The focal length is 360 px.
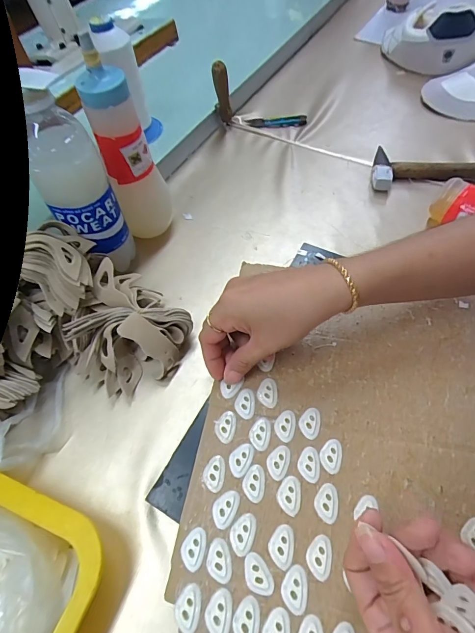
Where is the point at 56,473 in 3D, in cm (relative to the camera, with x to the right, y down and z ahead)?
(-15.8, 13.7, 31.6)

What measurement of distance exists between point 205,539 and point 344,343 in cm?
20.0

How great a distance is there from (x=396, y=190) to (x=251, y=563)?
45.7 cm

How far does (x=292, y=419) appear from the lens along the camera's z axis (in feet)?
0.996

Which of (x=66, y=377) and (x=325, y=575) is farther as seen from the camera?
(x=66, y=377)

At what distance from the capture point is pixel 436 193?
18.87 inches

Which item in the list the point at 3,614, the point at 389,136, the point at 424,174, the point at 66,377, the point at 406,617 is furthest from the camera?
the point at 389,136

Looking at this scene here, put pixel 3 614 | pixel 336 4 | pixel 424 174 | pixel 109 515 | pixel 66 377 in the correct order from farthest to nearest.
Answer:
pixel 336 4 → pixel 424 174 → pixel 66 377 → pixel 109 515 → pixel 3 614

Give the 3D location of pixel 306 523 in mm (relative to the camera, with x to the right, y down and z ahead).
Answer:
(51, 151, 264)

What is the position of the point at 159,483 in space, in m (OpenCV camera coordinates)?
(-0.061, 0.131, 0.285)

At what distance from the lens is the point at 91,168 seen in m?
0.328

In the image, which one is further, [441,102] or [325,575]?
[441,102]

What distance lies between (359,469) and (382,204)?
34.4 centimetres

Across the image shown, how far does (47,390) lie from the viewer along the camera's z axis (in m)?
0.353

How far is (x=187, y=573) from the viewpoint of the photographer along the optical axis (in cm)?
25.2

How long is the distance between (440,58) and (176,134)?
1.520 ft

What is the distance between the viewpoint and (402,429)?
0.978 feet

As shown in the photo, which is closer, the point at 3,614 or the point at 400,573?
the point at 400,573

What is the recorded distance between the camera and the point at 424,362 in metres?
0.327

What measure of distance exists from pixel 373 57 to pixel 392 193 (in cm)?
37.3

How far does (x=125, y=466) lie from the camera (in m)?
0.315

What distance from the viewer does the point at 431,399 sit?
310 millimetres

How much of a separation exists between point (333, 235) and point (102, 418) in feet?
1.091
